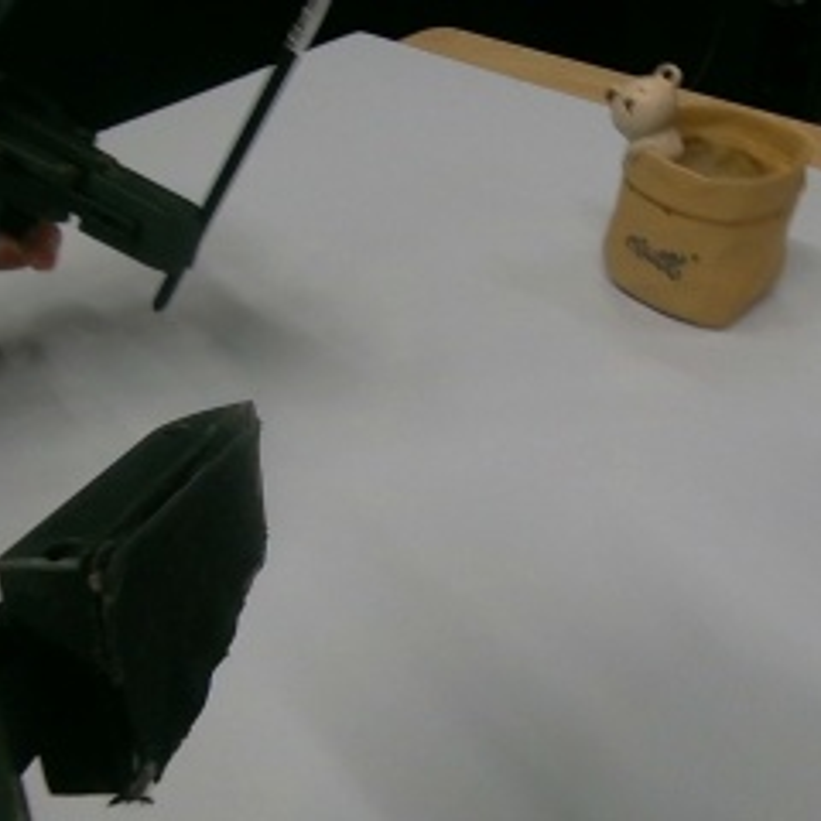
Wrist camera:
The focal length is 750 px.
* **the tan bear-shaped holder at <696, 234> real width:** 7 cm
